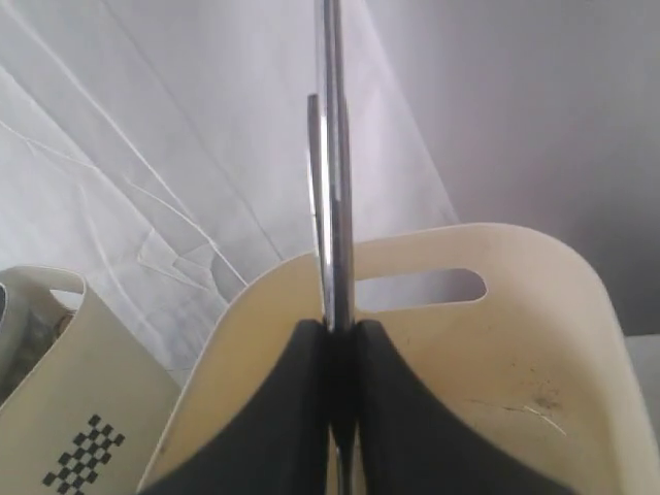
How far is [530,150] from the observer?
33.0 cm

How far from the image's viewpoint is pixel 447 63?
0.301 meters

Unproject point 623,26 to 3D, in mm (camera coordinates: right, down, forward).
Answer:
(155, -105, 270)

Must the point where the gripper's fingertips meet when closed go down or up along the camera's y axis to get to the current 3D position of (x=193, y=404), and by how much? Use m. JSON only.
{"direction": "down", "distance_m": 0.057}

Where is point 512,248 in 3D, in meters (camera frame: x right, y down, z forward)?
(0.092, 0.011, 0.256)

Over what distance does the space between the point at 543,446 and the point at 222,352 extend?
0.192 meters

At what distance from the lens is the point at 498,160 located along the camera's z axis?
0.339m

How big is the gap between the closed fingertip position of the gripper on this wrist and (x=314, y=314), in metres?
0.203

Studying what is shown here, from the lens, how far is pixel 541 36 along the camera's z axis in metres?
0.281

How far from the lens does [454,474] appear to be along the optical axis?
0.063m

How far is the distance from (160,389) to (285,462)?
0.371 m

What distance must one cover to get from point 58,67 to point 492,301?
32.6cm

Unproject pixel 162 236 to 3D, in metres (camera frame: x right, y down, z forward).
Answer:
(-0.153, 0.010, 0.469)

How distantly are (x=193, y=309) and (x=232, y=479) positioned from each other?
1.640ft

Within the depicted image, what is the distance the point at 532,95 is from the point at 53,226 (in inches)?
16.92

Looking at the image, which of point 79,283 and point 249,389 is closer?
point 249,389

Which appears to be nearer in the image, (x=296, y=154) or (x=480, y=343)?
(x=480, y=343)

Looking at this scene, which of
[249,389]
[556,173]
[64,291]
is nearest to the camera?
[249,389]

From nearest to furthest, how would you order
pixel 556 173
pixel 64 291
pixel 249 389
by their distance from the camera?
pixel 249 389 → pixel 556 173 → pixel 64 291

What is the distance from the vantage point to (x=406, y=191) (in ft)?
1.214

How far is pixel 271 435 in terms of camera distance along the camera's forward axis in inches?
2.85

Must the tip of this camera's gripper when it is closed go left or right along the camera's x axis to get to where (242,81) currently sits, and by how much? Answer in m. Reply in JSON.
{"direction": "left", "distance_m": 0.057}

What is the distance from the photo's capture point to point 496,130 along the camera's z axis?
1.067 feet

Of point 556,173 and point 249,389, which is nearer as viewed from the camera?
point 249,389

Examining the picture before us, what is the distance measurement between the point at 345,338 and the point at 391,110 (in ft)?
0.816

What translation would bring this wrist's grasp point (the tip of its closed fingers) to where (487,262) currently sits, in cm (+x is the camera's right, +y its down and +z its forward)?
(8.4, -1.3, 15.0)

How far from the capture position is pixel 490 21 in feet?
0.920
